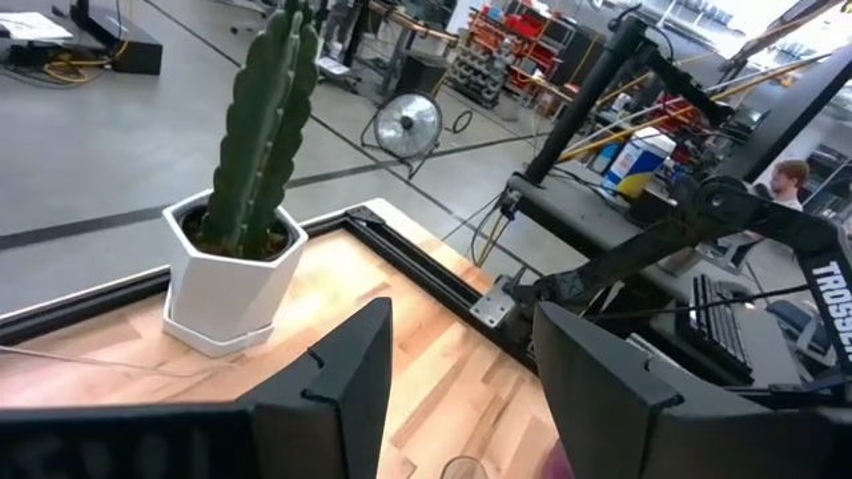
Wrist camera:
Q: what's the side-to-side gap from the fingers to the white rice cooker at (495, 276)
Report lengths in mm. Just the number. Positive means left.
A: no white rice cooker in this image
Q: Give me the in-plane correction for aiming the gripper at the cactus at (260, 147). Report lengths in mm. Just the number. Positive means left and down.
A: [165, -5]
